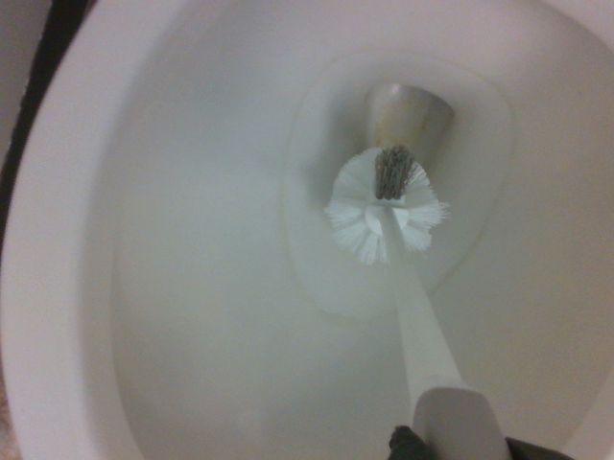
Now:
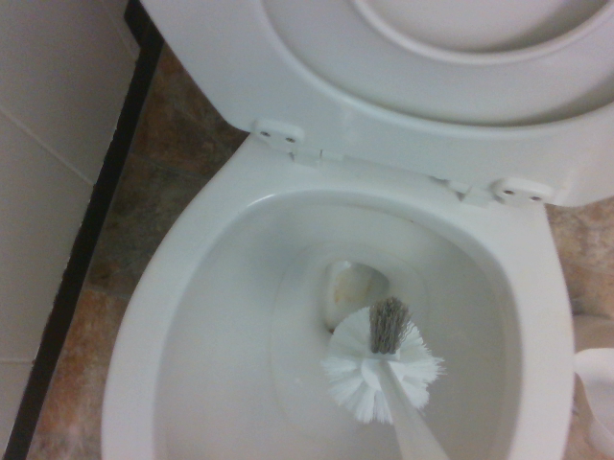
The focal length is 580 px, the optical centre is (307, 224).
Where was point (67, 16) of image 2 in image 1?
out of view
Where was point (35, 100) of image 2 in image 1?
out of view
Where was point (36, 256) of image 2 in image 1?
out of view
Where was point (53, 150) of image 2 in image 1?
out of view
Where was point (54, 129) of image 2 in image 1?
out of view
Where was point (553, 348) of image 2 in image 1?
out of view
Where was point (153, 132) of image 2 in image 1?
out of view
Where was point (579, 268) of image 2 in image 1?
out of view
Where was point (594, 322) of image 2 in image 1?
out of view
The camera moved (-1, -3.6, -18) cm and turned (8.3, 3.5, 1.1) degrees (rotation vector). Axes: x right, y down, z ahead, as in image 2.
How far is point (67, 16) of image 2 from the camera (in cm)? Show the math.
In image 1: out of view, so can't triangulate
Depth ≈ 67.0 cm
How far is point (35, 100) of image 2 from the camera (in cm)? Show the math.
In image 1: out of view, so can't triangulate
Depth ≈ 64.8 cm
